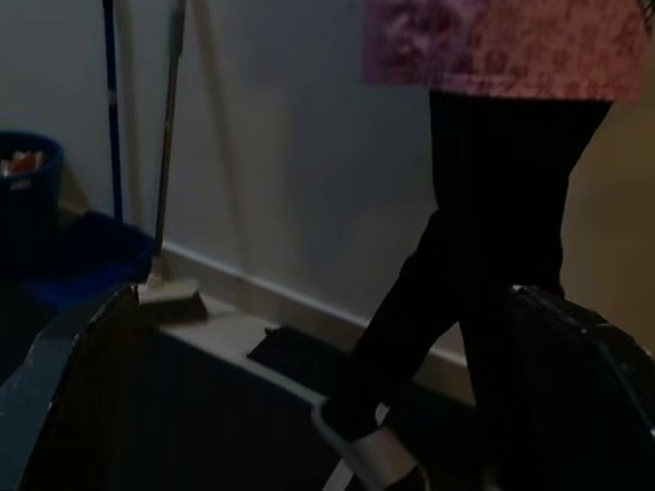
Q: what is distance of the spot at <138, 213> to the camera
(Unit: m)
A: 1.49 metres
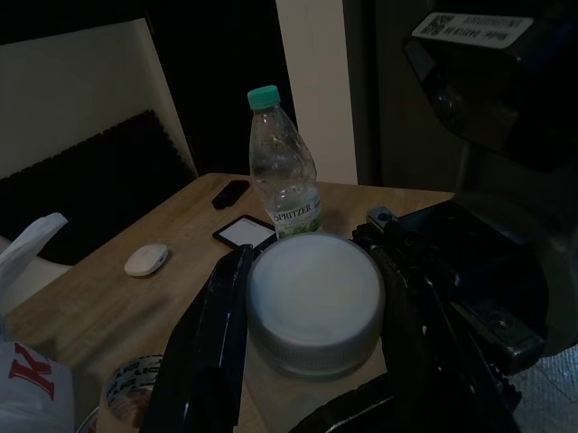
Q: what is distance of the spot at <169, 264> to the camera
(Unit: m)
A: 0.51 metres
